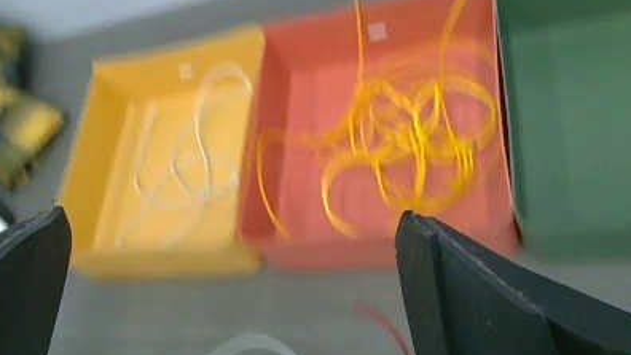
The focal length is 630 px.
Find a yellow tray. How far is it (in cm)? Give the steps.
Position in the image: (152, 214)
Endpoints: (159, 274), (164, 49)
Span in pixels = √((164 − 159)² + (274 − 49)²) = 225 px
Real span ≈ 20.6 cm
Depth = focal length × real span ÷ span in pixels = 630 × 20.6 ÷ 225 = 57.7 cm
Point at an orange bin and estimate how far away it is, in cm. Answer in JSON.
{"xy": [308, 75], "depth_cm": 56.1}
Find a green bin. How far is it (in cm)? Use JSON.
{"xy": [627, 48], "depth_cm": 44.3}
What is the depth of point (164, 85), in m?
0.612
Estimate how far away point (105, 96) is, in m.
0.614
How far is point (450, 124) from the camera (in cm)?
47.3
